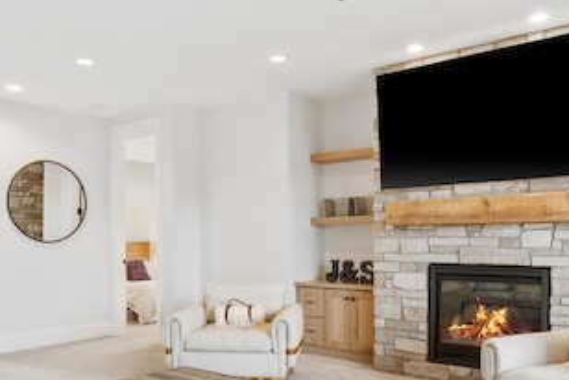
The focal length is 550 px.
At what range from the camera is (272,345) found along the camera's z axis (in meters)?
3.90

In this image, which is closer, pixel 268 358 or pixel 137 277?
pixel 268 358

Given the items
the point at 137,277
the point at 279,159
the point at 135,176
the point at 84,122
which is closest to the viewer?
the point at 279,159

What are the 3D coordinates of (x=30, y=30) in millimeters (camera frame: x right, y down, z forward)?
(-1712, -1057, 3831)

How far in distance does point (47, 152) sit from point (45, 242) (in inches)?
38.3

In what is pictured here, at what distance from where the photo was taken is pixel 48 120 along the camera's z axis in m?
6.01

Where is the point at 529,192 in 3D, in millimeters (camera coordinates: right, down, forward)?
(1732, 34, 3937)

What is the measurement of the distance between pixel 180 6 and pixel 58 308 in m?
3.81

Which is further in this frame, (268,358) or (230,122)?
(230,122)

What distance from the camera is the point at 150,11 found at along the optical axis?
11.7 feet

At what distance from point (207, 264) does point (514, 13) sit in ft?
12.3

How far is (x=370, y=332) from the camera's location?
191 inches

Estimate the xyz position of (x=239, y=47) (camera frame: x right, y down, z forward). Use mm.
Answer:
(-337, -1038, 4204)

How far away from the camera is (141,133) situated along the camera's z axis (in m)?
6.22

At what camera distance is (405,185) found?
4531mm

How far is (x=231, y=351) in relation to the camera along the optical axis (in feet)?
12.9

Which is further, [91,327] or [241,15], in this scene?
[91,327]

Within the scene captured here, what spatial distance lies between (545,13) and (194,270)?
3.91 metres

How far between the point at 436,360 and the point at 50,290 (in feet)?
13.2

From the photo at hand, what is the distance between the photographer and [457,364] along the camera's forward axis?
4194 mm

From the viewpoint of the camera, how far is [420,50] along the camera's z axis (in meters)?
4.35

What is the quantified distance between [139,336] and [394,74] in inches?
156

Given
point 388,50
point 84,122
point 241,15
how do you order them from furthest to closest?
point 84,122, point 388,50, point 241,15
